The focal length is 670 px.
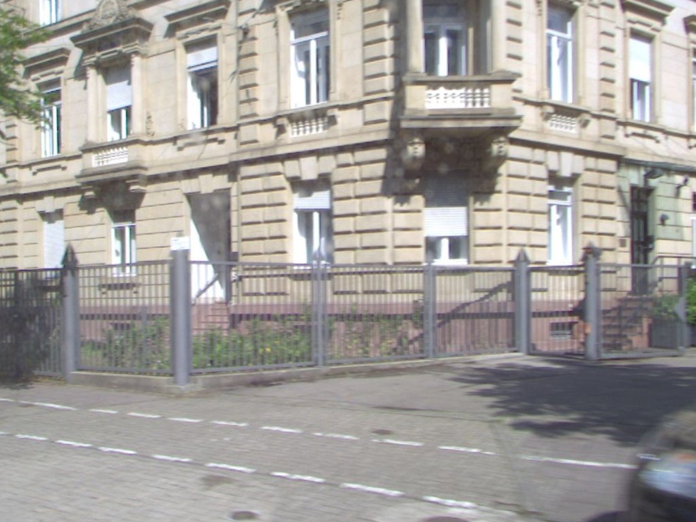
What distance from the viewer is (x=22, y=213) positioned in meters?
20.4

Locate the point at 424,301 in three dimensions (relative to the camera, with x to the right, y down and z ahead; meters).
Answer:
(1.46, 0.78, 13.38)

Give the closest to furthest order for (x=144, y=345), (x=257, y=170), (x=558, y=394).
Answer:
(x=558, y=394) < (x=144, y=345) < (x=257, y=170)

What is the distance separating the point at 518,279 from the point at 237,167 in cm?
726

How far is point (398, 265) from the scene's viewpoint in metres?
14.8

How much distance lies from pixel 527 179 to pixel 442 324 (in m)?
3.71

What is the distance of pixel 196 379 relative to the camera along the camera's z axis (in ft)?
33.3

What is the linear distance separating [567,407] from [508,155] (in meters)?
7.17

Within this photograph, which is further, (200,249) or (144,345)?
(200,249)

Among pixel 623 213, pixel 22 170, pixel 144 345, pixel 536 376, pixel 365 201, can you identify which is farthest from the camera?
pixel 22 170

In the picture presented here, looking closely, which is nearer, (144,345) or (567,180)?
(144,345)

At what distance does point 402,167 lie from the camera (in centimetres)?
1485

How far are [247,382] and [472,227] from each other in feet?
22.0

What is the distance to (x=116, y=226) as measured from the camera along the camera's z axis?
18956 mm

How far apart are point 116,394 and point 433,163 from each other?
840cm

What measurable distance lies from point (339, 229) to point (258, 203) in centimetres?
234

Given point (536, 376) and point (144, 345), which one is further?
point (144, 345)

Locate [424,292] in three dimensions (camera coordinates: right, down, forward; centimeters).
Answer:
(164, 66, 1484)

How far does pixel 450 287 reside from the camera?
15.0m

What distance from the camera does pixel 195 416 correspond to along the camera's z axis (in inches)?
324

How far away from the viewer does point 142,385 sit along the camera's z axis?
400 inches

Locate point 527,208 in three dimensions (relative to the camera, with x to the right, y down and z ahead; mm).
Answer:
(3936, -1081, 15475)

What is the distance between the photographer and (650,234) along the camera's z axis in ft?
61.8
